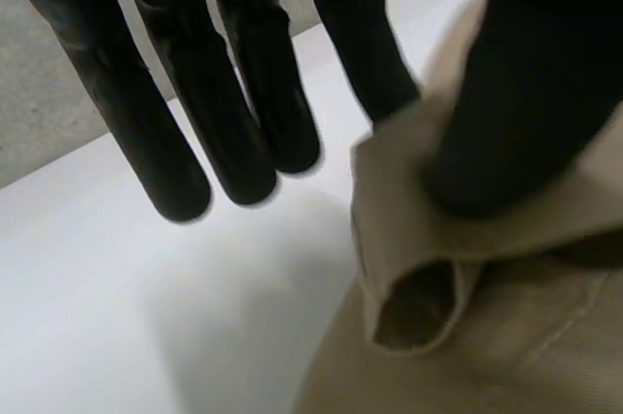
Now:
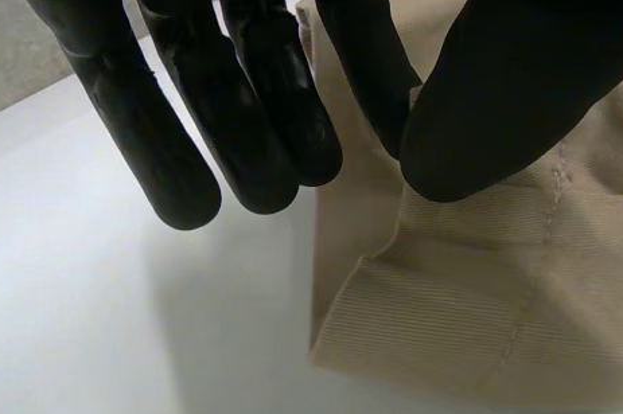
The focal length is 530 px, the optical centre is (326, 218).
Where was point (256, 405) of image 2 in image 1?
out of view
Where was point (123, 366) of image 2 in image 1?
out of view
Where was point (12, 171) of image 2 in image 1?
out of view
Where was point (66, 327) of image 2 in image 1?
out of view
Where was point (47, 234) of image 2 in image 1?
out of view
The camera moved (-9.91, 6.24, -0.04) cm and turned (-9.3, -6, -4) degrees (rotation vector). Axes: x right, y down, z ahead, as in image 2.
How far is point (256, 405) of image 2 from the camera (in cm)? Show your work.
Match in image 1: out of view, so can't triangulate
Depth ≈ 12.8 cm
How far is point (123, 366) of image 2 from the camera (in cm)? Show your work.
Match in image 1: out of view, so can't triangulate
Depth ≈ 15.6 cm
